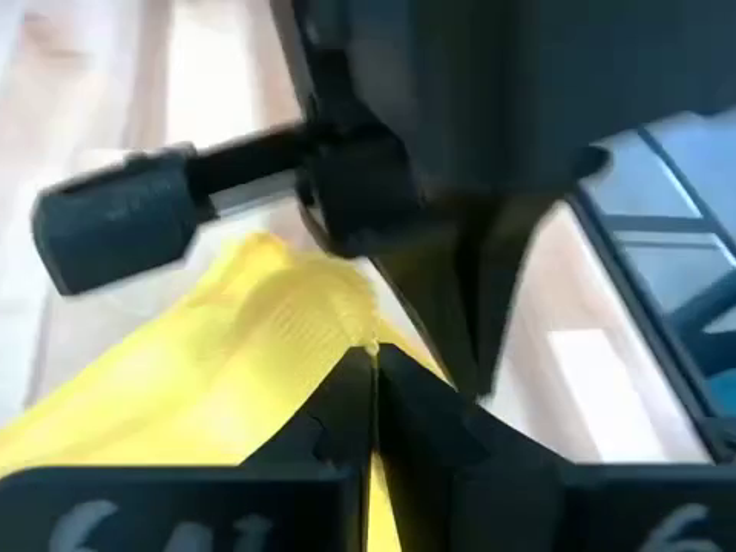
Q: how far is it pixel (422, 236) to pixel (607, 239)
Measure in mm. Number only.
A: 224
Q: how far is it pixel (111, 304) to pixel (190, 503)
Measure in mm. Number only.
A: 190
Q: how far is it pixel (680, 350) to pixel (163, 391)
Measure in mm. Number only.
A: 251
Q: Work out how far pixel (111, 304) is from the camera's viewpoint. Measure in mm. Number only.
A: 198
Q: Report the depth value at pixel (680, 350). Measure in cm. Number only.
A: 26.7
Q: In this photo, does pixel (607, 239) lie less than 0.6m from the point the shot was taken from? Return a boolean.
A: True
